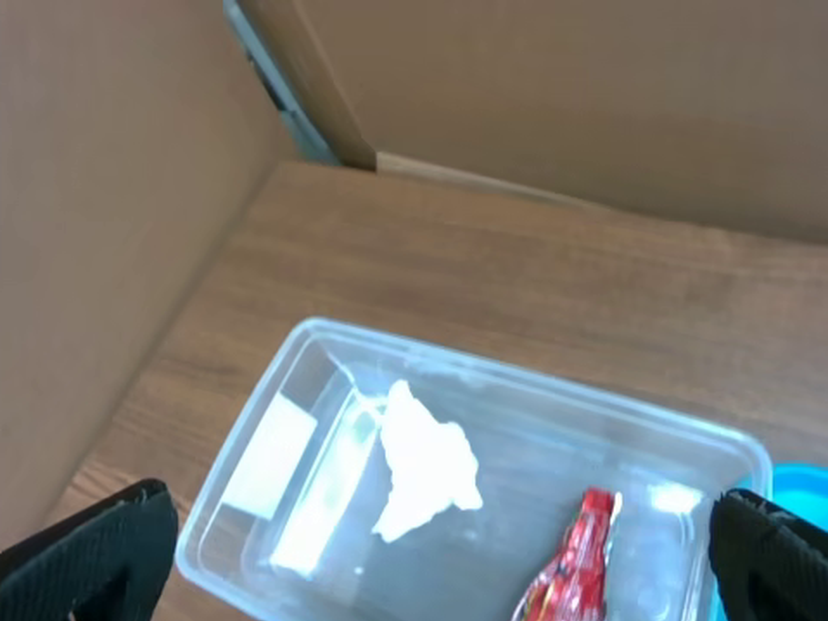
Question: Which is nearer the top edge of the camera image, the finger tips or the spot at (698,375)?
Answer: The spot at (698,375).

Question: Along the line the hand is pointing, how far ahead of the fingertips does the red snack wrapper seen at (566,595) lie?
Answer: Around 16.6 cm.

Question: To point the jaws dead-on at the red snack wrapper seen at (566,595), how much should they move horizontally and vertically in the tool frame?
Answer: Right by 7.6 cm / down by 24.1 cm.

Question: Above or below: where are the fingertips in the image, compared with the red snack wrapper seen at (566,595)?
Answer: Above.

